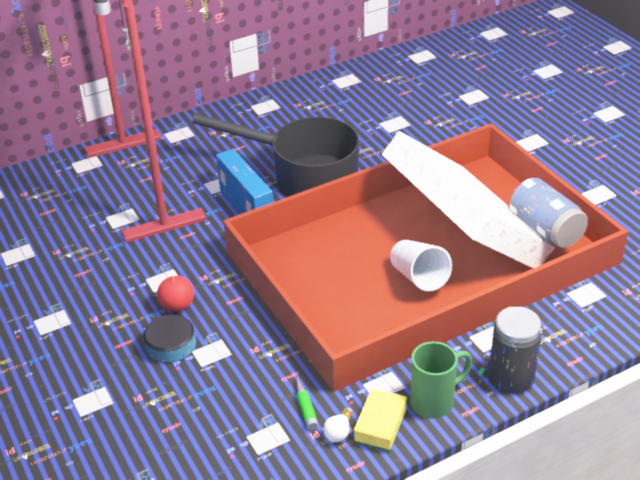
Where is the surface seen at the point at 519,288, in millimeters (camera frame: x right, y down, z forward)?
(337, 82, 1733)

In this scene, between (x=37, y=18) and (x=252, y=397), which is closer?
(x=252, y=397)

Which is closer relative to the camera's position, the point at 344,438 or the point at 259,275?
the point at 344,438

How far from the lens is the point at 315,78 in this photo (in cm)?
236.7

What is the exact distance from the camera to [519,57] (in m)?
2.41

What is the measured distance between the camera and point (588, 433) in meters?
1.48

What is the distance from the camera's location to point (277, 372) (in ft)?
5.49

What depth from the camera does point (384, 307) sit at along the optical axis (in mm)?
1777

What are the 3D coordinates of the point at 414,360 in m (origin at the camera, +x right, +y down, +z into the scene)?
(0.145, 0.185, 1.571)

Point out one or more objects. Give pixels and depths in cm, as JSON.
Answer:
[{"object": "can", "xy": [169, 338], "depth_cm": 168.9}, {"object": "sponge", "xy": [380, 420], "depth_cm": 154.6}]

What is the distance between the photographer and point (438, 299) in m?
1.79

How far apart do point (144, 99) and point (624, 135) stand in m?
1.02

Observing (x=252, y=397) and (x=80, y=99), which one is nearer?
(x=252, y=397)

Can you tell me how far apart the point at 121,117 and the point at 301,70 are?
465 millimetres

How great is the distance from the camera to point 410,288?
5.944ft

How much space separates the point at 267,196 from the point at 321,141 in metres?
0.26

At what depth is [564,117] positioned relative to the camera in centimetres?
221.5

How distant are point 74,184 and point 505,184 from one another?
868 millimetres
